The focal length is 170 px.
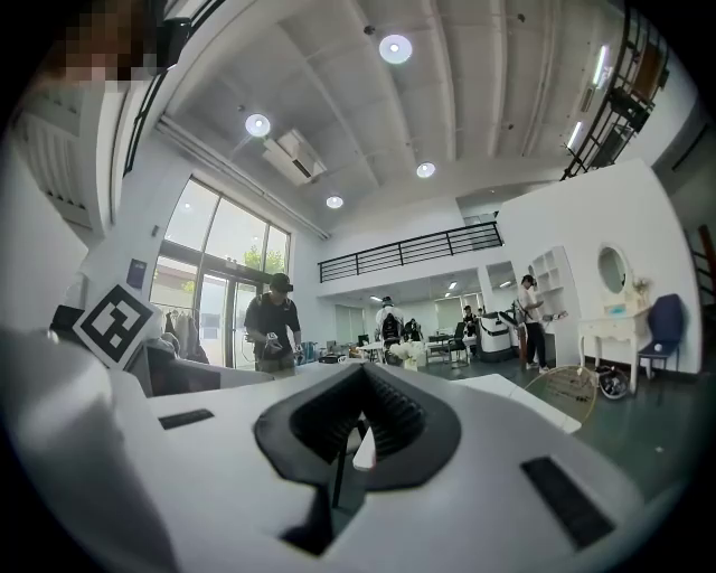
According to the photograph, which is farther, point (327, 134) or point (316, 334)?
point (316, 334)

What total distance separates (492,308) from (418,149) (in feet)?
12.847

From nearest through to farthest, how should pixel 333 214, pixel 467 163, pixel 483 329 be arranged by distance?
pixel 483 329 → pixel 467 163 → pixel 333 214

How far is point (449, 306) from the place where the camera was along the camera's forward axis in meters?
5.603

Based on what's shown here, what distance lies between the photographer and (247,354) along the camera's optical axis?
2.558m

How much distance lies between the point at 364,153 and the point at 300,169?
1732mm

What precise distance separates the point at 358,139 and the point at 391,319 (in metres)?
3.699

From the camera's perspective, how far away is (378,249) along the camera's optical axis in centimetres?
405.3

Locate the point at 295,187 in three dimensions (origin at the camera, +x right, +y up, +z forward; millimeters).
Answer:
(-1702, 2512, 3812)

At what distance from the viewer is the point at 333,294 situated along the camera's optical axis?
4405 mm

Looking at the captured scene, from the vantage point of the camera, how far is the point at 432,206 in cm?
371.8

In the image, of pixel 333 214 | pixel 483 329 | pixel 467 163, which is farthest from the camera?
pixel 333 214

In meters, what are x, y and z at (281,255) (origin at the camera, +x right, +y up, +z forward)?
(-1.911, 0.700, 3.729)

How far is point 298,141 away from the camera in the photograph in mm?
2306

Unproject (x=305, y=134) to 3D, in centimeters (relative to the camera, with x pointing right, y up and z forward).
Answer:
(-114.3, 305.5, 265.7)

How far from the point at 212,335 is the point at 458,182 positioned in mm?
5972

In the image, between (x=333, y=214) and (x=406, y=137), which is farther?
(x=333, y=214)

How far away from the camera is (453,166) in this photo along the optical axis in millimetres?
3508

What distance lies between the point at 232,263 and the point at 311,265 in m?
2.096

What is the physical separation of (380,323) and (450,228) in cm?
288.8

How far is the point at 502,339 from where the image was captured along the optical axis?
215.9cm

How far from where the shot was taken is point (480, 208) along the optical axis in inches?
166.72

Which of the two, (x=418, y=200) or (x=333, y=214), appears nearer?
(x=418, y=200)
